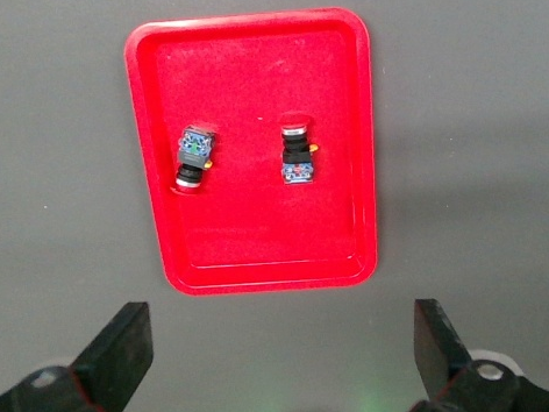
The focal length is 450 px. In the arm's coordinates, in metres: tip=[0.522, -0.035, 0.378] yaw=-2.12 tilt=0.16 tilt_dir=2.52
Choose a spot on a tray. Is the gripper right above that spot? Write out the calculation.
Tray: pixel (251, 73)
Spot straight below the gripper: (307, 136)
Gap right in the image ≈ -0.063 m
Gap up in the image ≈ 0.070 m
Image right, in the arm's axes = (cos(yaw), sin(yaw)) = (cos(-2.12), sin(-2.12)) = (-0.522, -0.853)
Image up, in the arm's axes = (-sin(yaw), cos(yaw)) = (0.853, -0.522)
Move = gap right × image right + gap up × image up = -0.063 × (-0.522, -0.853) + 0.070 × (0.853, -0.522) = (0.093, 0.017) m
Goal = tip + move = (0.522, -0.035) + (0.093, 0.017) = (0.615, -0.018) m
Length of the move = √(0.093² + 0.017²) = 0.095 m
Lined up (within 0.02 m)? 0.095 ≥ 0.02, so no
